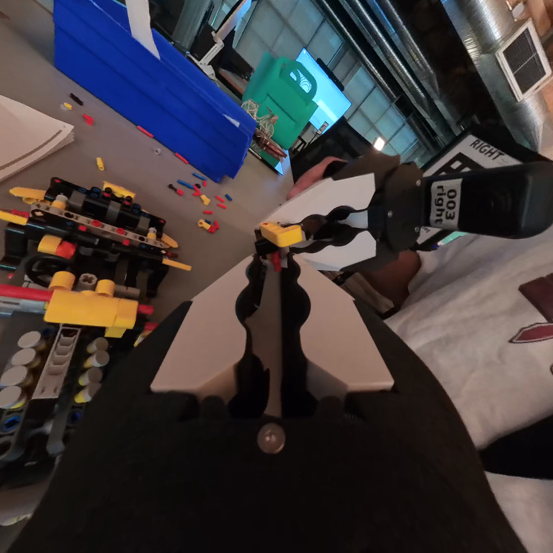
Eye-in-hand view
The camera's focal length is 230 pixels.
Between the small yellow-and-black sub-assembly at (x=276, y=239) and the spot at (x=360, y=188), the more distant from the lens is the spot at (x=360, y=188).
The small yellow-and-black sub-assembly at (x=276, y=239) and the spot at (x=500, y=302) are 24.5 centimetres apart.
The spot at (x=500, y=302) is at a depth of 22.8 centimetres.
The straight-line distance between the spot at (x=260, y=434) and the spot at (x=417, y=10) is 614.3 centimetres.
The range from the camera to the spot at (x=357, y=282) is 280.6 centimetres.
The range from the camera to the spot at (x=398, y=73) is 487.9 centimetres.
